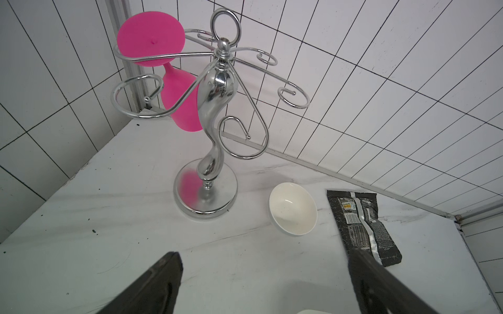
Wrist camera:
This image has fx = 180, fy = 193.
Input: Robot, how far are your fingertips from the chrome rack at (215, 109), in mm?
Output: 199
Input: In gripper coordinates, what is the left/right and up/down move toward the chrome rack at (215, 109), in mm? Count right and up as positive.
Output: -63, 34
